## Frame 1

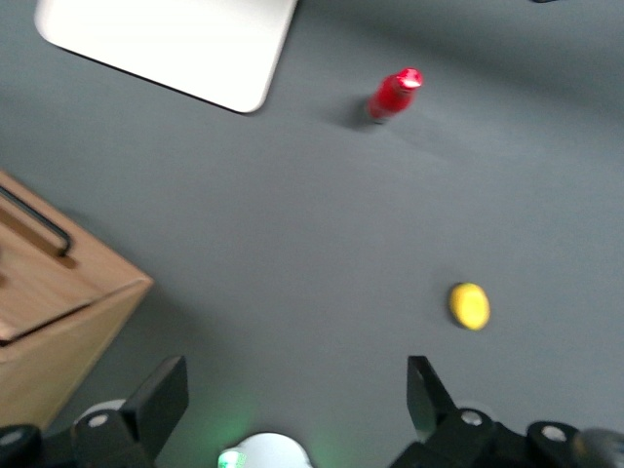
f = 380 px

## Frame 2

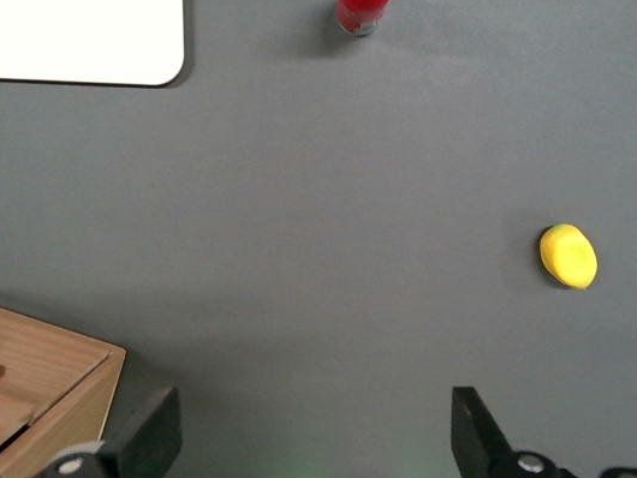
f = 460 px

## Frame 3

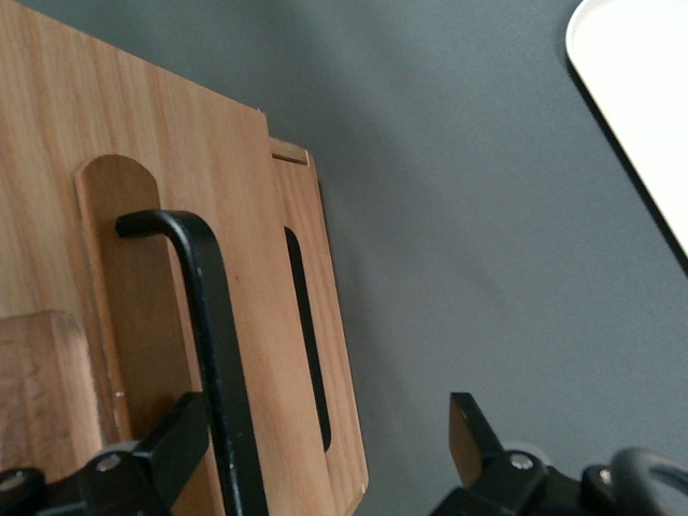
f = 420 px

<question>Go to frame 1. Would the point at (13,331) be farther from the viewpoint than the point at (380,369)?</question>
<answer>No</answer>
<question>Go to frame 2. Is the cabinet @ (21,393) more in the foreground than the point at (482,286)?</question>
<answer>Yes</answer>
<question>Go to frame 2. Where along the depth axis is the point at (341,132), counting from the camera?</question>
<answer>0.549m</answer>
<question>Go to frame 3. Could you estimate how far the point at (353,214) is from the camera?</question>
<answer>0.398m</answer>
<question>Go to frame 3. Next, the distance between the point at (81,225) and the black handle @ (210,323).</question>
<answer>0.056m</answer>
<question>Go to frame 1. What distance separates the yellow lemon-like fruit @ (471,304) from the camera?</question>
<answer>0.650m</answer>
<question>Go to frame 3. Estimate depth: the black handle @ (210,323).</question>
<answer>0.130m</answer>
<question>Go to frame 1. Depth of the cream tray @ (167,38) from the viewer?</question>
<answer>0.619m</answer>
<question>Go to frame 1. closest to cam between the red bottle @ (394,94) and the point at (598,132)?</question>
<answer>The red bottle @ (394,94)</answer>
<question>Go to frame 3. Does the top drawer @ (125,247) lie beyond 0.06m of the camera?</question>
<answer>Yes</answer>
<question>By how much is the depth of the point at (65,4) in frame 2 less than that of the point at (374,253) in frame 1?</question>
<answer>0.155m</answer>
